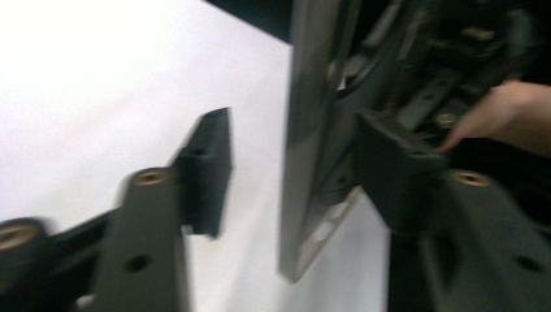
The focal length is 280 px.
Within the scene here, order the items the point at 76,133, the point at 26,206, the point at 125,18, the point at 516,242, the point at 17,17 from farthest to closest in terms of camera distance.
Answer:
the point at 125,18 → the point at 17,17 → the point at 76,133 → the point at 26,206 → the point at 516,242

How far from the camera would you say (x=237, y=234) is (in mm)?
243

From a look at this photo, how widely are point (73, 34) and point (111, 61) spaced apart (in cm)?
5.9

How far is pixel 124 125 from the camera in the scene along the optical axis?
0.891ft

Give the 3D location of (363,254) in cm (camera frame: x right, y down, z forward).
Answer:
(8.5, 9.5, 27.4)

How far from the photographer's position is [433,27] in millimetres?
147

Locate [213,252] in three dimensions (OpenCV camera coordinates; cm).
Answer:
(-5.0, 7.8, 22.7)

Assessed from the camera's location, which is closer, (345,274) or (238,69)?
(345,274)

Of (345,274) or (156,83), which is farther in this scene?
(156,83)

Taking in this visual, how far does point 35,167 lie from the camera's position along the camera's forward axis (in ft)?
0.725

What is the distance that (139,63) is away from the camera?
0.330 meters

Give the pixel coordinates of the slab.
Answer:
(312, 130)

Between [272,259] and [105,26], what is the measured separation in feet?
1.131

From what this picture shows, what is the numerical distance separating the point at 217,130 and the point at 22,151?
221mm

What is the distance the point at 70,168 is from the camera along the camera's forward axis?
0.230m

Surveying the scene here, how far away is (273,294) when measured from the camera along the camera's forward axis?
0.222 m

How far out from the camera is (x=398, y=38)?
0.463 feet

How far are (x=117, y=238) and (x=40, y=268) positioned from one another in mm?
19
